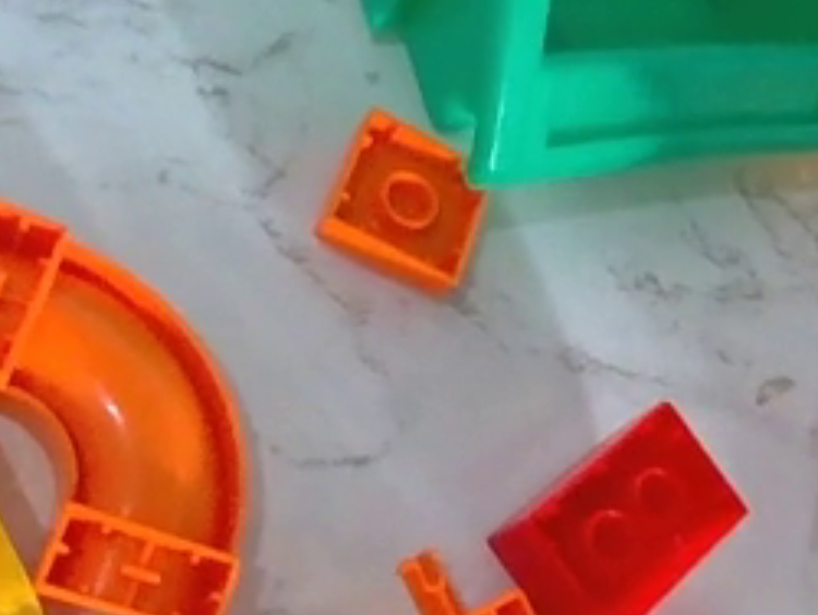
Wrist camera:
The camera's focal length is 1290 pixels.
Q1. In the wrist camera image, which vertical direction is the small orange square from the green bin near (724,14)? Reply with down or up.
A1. Down.

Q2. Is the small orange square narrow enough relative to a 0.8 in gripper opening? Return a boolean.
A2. False

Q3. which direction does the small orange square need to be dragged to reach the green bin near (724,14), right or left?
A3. Right.

